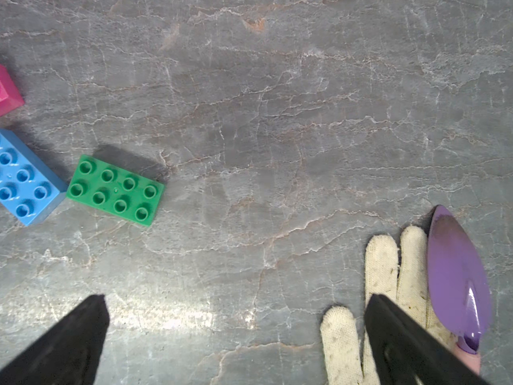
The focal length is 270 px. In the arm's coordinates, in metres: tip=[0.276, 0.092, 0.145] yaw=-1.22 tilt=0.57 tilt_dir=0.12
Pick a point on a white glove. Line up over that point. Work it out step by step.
White glove: at (353, 381)
Spot straight below the gripper: (213, 238)
Gap right in the picture ≈ 0.123 m
Gap up in the picture ≈ -0.115 m
Picture right, in the arm's axes = (cos(yaw), sin(yaw)) = (cos(-1.22), sin(-1.22)) = (0.344, -0.939)
Picture up, in the arm's axes = (-sin(yaw), cos(yaw)) = (0.939, 0.344)
Move = gap right × picture right + gap up × picture up = 0.123 × (0.344, -0.939) + (-0.115) × (0.939, 0.344) = (-0.066, -0.155) m
Target = tip + move = (0.276, 0.092) + (-0.066, -0.155) = (0.210, -0.063) m
Distance to move = √((-0.066)² + (-0.155)²) = 0.168 m
Lined up to begin with (within 0.02 m)? 0.168 ≥ 0.02, so no
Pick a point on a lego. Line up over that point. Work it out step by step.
Lego: at (26, 187)
Spot straight below the gripper: (213, 238)
Gap right in the picture ≈ -0.135 m
Gap up in the picture ≈ 0.039 m
Picture right, in the arm's axes = (cos(yaw), sin(yaw)) = (cos(-1.22), sin(-1.22)) = (0.344, -0.939)
Picture up, in the arm's axes = (-sin(yaw), cos(yaw)) = (0.939, 0.344)
Move = gap right × picture right + gap up × picture up = -0.135 × (0.344, -0.939) + 0.039 × (0.939, 0.344) = (-0.010, 0.140) m
Target = tip + move = (0.276, 0.092) + (-0.010, 0.140) = (0.266, 0.232) m
Distance to move = √((-0.010)² + 0.140²) = 0.140 m
Lined up to begin with (within 0.02 m)? 0.140 ≥ 0.02, so no
